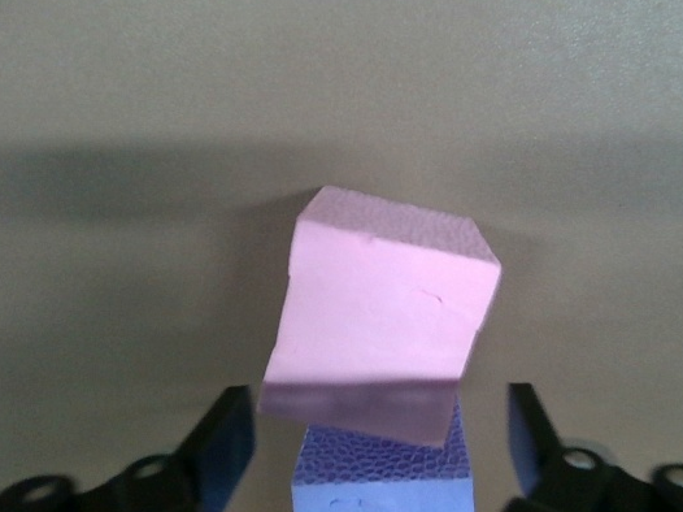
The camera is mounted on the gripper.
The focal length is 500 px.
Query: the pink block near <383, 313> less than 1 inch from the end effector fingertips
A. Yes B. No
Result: B
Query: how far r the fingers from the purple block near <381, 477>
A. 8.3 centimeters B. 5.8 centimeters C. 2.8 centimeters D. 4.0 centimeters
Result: C
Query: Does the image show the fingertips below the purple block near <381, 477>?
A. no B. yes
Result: A
